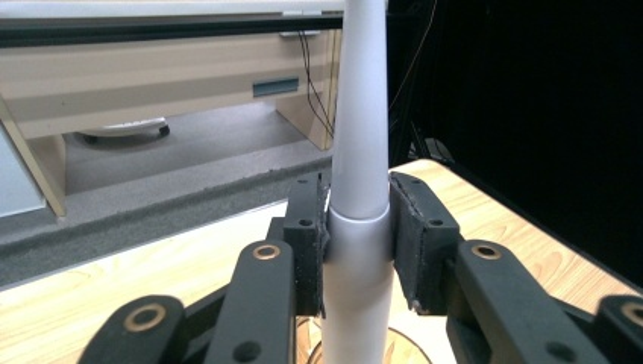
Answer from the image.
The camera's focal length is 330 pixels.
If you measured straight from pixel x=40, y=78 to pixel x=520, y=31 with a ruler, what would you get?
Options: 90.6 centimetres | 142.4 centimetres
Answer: 142.4 centimetres
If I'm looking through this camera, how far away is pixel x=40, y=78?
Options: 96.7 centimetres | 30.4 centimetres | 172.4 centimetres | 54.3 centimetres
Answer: 96.7 centimetres
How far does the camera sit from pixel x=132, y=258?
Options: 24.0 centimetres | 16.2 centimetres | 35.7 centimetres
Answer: 35.7 centimetres
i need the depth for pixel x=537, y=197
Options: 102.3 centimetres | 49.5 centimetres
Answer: 102.3 centimetres
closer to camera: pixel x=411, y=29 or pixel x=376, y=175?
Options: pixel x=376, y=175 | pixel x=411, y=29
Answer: pixel x=376, y=175
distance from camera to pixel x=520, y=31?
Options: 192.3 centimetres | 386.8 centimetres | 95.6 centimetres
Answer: 95.6 centimetres
